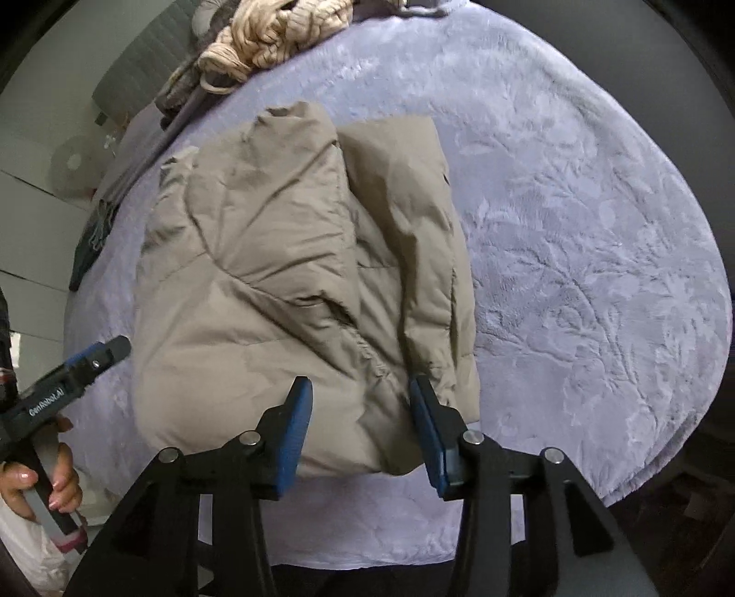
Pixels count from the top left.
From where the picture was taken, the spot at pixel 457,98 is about 23.3 cm away.
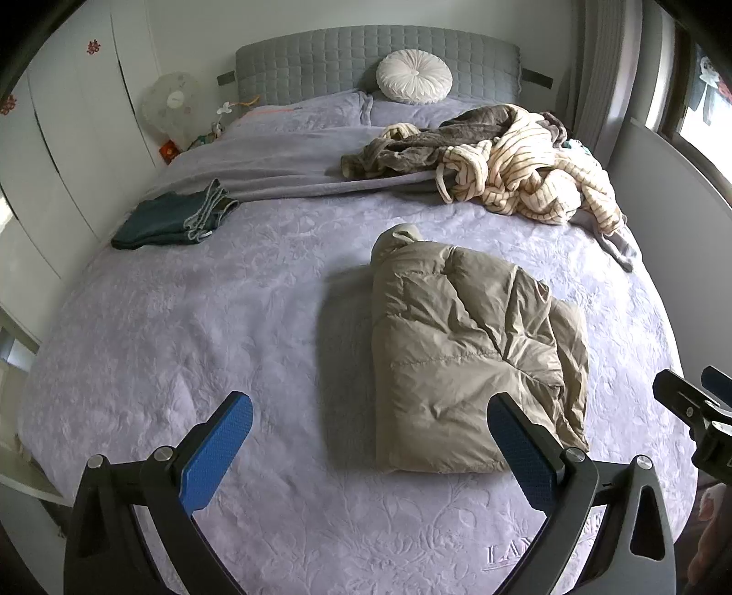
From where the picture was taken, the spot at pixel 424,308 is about 36.9 cm away.
